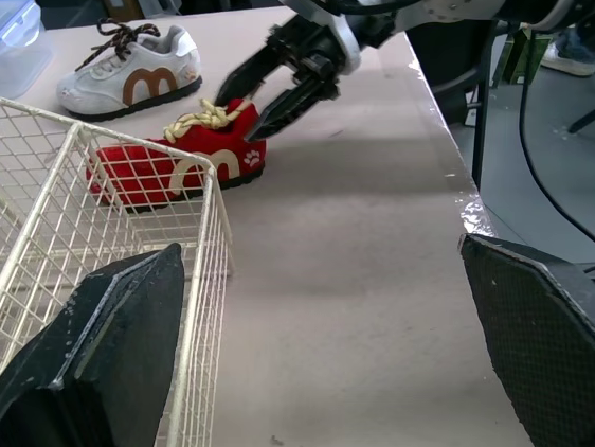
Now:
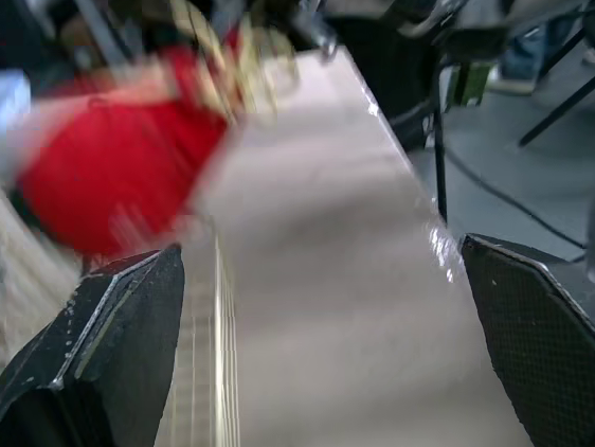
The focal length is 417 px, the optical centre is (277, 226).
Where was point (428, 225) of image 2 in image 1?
[461, 198]
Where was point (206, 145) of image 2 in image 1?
moved
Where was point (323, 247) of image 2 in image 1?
[338, 215]
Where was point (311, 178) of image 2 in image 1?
[335, 137]
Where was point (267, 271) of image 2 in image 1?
[271, 235]
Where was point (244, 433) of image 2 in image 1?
[220, 415]
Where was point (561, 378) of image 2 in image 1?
on the gripper
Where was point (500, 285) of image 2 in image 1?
on the gripper
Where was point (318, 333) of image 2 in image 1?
[319, 311]
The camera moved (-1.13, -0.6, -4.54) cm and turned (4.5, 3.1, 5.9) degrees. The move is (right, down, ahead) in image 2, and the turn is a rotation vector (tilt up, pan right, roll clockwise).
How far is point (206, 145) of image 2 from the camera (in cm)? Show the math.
Match in image 1: it moved, so can't triangulate
Depth ≈ 21.1 cm
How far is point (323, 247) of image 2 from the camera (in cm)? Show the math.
Match in image 1: (338, 215)
Lens distortion: small
Without the rotation = (338, 215) rotated by (-4.5, -3.1, -5.9) degrees = (315, 243)
Disparity in x = 315 - 323 = -8 px, too small to triangulate
Depth ≈ 38.9 cm
